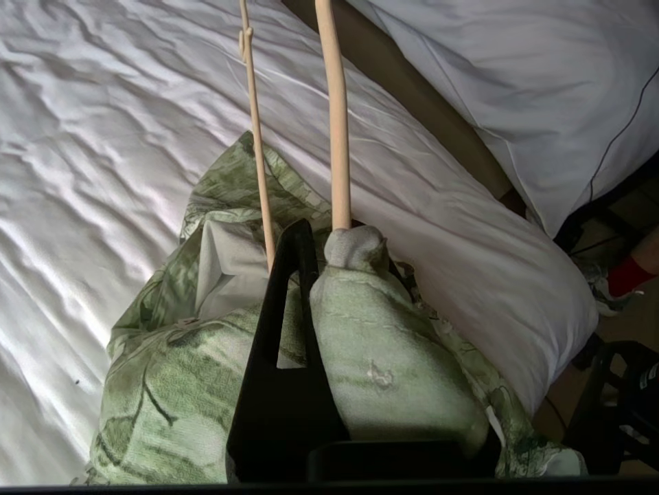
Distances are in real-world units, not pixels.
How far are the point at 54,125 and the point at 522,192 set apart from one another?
112.8 cm

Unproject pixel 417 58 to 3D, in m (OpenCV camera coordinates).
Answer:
(0.229, -0.501, 1.207)

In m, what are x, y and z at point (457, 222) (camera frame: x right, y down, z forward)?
(0.162, -0.032, 0.586)

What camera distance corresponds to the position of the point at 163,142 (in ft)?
1.64

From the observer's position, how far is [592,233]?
1.54 m

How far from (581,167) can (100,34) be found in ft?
3.48

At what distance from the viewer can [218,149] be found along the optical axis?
519 millimetres

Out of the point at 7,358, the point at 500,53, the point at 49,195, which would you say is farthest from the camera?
the point at 500,53

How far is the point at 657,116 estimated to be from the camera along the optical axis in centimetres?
105.7

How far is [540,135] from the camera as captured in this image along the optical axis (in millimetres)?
1135

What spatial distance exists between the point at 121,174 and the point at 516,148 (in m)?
1.04

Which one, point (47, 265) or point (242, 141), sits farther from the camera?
point (242, 141)

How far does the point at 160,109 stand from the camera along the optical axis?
1.710 feet

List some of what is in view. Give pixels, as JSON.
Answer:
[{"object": "pinched fabric", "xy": [389, 358]}]

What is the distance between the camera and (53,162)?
44.4 cm

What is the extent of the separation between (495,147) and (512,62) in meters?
0.24

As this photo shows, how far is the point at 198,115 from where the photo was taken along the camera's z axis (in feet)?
1.75

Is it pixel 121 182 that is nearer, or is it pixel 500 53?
pixel 121 182
